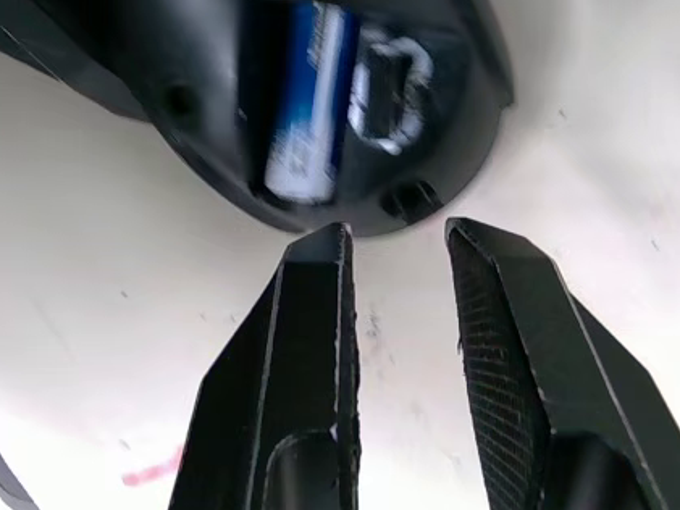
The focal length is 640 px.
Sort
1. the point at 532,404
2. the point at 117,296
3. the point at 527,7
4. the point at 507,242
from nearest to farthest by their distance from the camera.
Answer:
the point at 532,404
the point at 507,242
the point at 527,7
the point at 117,296

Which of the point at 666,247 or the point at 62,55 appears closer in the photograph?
the point at 62,55

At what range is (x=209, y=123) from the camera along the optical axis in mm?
109

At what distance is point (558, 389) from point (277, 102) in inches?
2.72

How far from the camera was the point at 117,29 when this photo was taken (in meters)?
0.11

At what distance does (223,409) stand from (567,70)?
9.5 centimetres

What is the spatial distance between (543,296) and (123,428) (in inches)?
5.19

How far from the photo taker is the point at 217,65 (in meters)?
0.10

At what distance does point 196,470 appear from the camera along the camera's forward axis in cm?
6.0

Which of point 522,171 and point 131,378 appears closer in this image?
point 522,171

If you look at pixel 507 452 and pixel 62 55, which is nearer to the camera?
pixel 507 452

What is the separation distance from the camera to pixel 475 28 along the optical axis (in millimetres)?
100

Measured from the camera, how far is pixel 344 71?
0.10 metres

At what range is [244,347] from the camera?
70mm

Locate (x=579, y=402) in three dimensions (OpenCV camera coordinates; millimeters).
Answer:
(23, 14, 62)

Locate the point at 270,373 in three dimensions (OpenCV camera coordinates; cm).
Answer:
(-0.7, 1.2, 6.6)

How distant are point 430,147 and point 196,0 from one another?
0.05 metres

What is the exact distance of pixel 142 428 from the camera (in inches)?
6.63

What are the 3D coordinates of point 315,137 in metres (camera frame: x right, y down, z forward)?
(-0.004, -0.021, 0.110)

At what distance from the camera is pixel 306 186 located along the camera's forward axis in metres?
0.12

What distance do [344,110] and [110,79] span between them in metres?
0.04

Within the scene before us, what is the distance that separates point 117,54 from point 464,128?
0.06 metres

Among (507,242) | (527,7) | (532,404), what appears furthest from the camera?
(527,7)
